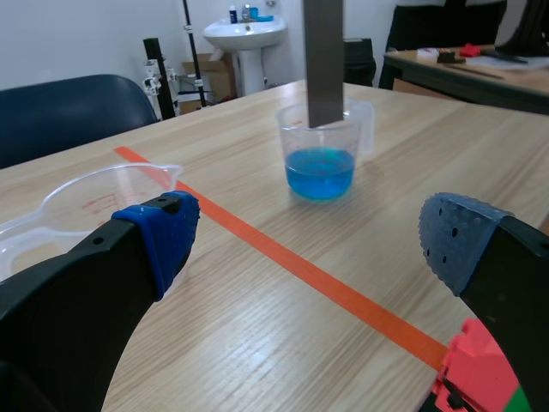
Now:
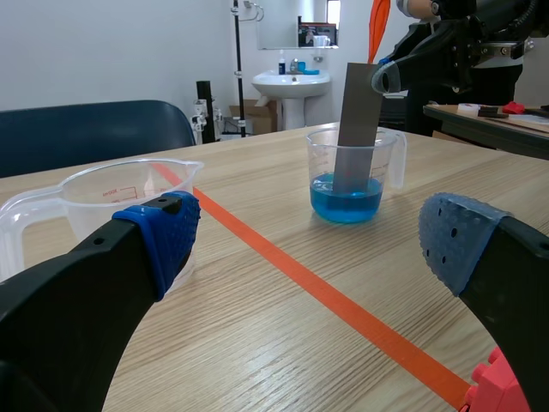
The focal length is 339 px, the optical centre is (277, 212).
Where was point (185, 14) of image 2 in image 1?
out of view
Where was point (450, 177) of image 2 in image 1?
[416, 136]
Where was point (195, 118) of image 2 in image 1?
[148, 82]
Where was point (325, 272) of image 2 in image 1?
[310, 254]
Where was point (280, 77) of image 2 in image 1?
[233, 27]
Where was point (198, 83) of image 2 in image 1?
[145, 42]
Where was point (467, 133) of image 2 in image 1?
[428, 81]
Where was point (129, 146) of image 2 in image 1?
[86, 129]
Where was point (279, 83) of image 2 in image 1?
[232, 34]
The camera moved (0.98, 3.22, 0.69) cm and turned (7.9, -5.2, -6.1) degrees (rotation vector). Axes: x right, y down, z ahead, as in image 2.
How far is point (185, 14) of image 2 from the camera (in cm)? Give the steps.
Match in image 1: out of view, so can't triangulate
Depth ~ 209.4 cm
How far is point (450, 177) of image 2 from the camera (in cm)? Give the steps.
Match in image 1: (416, 136)
Lens distortion: small
Without the rotation = (416, 136) rotated by (-7.9, 5.2, 6.1) degrees = (456, 199)
Disparity in y = 199 - 177 = 22 px
Pixels from centre = 199 - 212 = -13 px
Depth = (focal length * move down - pixels from centre * move ahead) / disparity = (339 * 3.22 - (-13) * 0.69) / 22 = (1091.58 - (-8.97)) / 22 = 1100.55 / 22 = 50.0 cm
